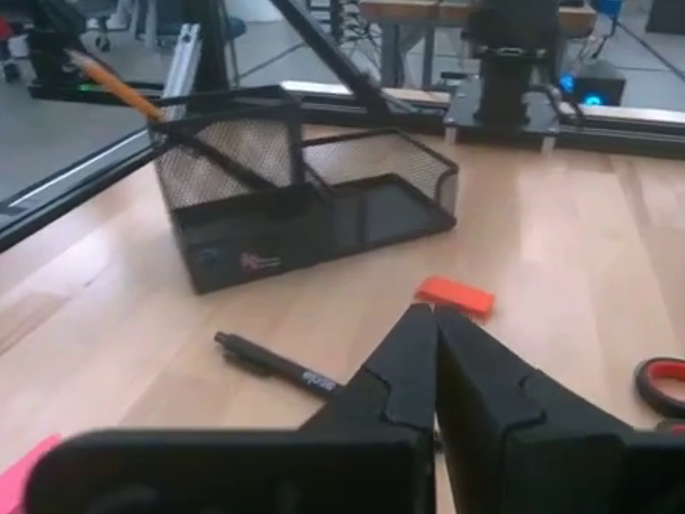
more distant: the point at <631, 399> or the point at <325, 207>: The point at <325, 207>
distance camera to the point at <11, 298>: 34 cm
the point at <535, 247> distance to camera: 38 cm
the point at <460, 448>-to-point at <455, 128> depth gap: 47 cm
